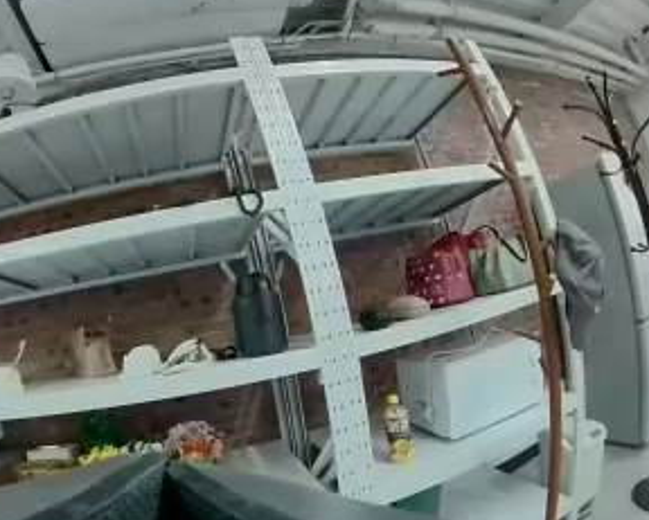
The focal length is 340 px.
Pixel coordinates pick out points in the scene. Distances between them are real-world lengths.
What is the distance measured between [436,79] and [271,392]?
1447mm

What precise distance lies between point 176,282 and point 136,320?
24.8 centimetres

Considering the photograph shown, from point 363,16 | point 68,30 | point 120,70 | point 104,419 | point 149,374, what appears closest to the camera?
point 149,374

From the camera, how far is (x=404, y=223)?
178.3 cm

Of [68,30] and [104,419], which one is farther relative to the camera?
[68,30]

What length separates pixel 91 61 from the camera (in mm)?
1314

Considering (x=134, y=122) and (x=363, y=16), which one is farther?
(x=363, y=16)

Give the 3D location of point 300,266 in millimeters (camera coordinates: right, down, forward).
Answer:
(-58, 17, 893)

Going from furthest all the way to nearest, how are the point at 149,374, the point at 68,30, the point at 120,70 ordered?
1. the point at 120,70
2. the point at 68,30
3. the point at 149,374

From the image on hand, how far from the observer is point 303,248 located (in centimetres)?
90.8

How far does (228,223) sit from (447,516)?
143.3 cm

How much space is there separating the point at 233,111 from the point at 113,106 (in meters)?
0.424

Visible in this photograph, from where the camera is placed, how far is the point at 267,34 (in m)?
1.695

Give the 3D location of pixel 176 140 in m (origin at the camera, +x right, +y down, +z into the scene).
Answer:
(-0.531, -0.476, 1.205)

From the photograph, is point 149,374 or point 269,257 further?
point 269,257

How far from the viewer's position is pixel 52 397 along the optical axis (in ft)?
1.932

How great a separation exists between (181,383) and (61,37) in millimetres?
1600

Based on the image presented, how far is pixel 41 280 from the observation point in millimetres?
981

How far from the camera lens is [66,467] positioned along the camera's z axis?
878 mm

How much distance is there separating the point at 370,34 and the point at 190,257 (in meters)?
1.591

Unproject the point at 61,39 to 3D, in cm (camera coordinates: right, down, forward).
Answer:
(-105.9, -107.1, 110.5)

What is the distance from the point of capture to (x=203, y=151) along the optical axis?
1379 millimetres

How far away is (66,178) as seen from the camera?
1.120 m
